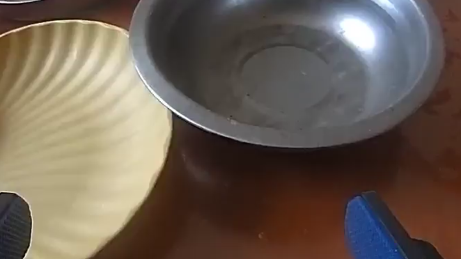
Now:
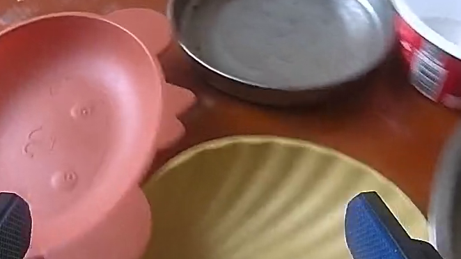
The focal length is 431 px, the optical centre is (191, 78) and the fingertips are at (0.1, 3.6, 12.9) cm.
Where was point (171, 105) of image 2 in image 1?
out of view
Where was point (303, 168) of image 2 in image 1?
[57, 38]
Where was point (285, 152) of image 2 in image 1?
[42, 31]
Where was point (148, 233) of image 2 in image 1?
out of view
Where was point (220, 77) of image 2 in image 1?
[10, 6]
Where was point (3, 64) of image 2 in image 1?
out of view
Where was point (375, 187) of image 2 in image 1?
[106, 32]
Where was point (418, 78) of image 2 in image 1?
out of view
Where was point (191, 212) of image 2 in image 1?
out of view
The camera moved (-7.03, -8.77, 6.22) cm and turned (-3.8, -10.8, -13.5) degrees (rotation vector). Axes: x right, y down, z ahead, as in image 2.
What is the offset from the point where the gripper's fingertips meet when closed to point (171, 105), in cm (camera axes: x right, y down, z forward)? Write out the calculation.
Match in image 1: out of view, so can't triangulate
Depth by eye ≈ 19.7 cm
Right of the camera = (x − centre x) × depth ÷ focal length = (171 − 191) × 19.7 ÷ 431 = -0.9 cm
Down from the camera = (y − centre y) × depth ÷ focal length = (105 − 78) × 19.7 ÷ 431 = 1.2 cm
From the fingertips = (right, down, depth) − fingertips = (-0.9, 1.2, 19.7) − (0.1, 3.6, 12.9) = (-1.0, -2.4, 6.8) cm
Would closing now pinch that exact spot? no
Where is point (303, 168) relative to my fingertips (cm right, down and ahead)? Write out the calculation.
Match in image 1: (57, 38)
Lens distortion: small
With the camera's turn undone = (57, 38) rotated by (3.8, 10.8, 13.5) degrees = (156, -9)
Shift in y = -9 − 168 = -177 px
Pixels from centre = -9 − 78 = -87 px
Depth = (focal length × move down − pixels from centre × move ahead) ÷ shift = (431 × (-8.77) − (-87) × 6.22) ÷ (-177) = (-3779.87 − (-541.14)) ÷ (-177) = -3238.73 ÷ (-177) = 18.3 cm
Right of the camera ≈ 5.0 cm
Down from the camera ≈ 3.9 cm
From the fingertips = (right, down, depth) − fingertips = (5.0, 3.9, 18.3) − (0.1, 3.6, 12.9) = (4.9, 0.3, 5.4) cm
Would closing now pinch that exact spot? no
